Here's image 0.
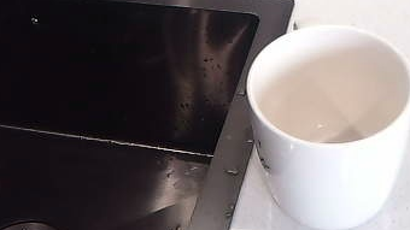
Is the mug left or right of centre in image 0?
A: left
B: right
B

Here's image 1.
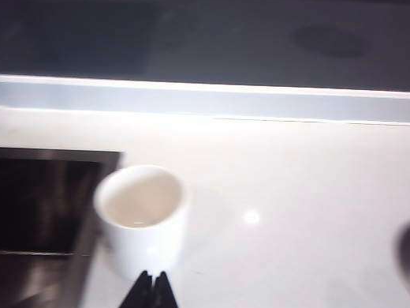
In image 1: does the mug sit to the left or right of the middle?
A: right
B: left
B

